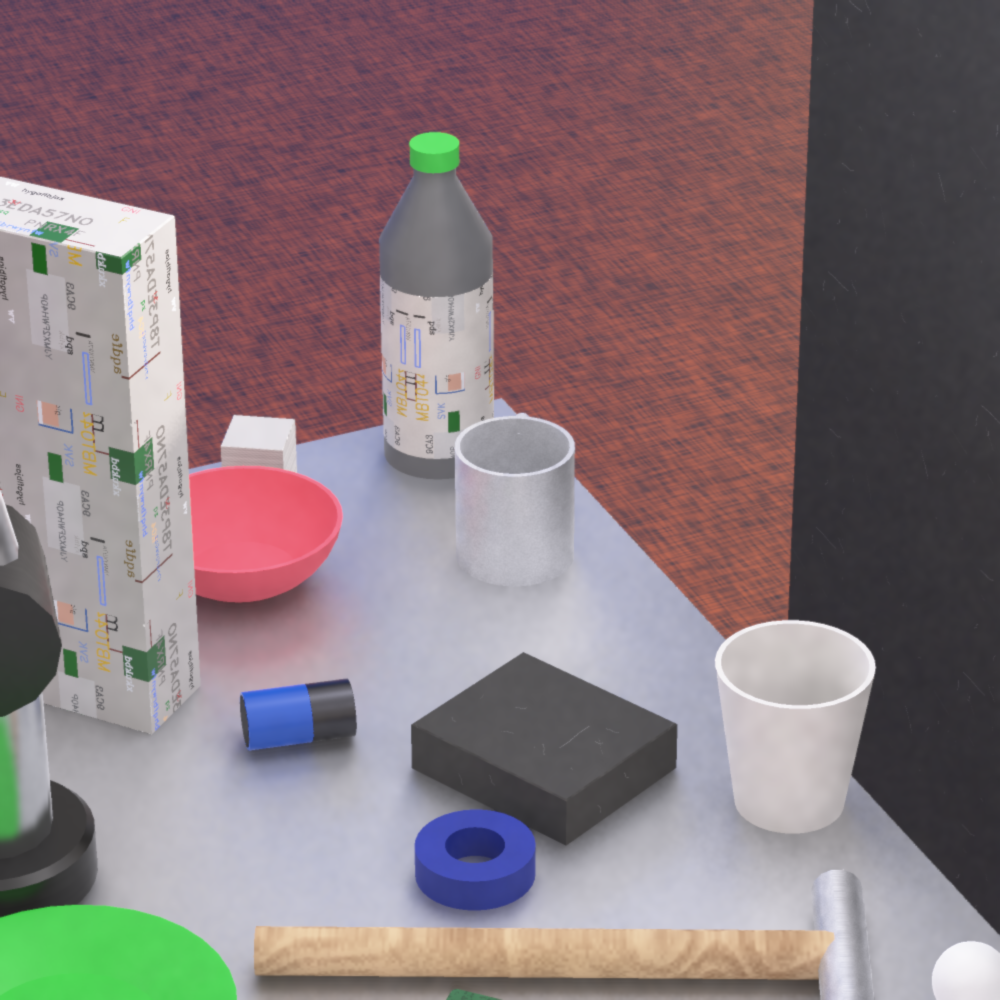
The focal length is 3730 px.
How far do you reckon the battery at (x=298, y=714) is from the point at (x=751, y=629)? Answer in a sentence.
The actual distance between the battery at (x=298, y=714) and the point at (x=751, y=629) is close to 0.8 feet.
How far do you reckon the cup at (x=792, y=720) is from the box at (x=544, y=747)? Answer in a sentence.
The actual distance between the cup at (x=792, y=720) and the box at (x=544, y=747) is close to 0.5 feet.
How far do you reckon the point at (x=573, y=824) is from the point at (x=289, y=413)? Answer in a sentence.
The actual distance between the point at (x=573, y=824) and the point at (x=289, y=413) is close to 5.5 feet.
